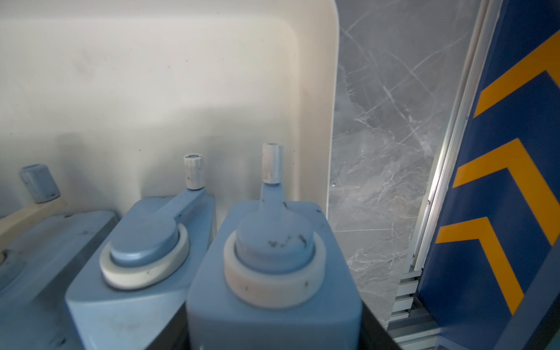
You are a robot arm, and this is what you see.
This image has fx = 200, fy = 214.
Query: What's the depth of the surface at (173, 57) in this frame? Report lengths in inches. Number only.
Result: 4.7
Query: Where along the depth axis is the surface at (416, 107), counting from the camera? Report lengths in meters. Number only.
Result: 0.159
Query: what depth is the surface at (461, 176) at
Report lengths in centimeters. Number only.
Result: 24.1
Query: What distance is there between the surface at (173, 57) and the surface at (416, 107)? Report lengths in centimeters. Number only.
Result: 18.2
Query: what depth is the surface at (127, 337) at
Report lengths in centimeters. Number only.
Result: 8.4
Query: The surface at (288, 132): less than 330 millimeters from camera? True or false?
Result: True.
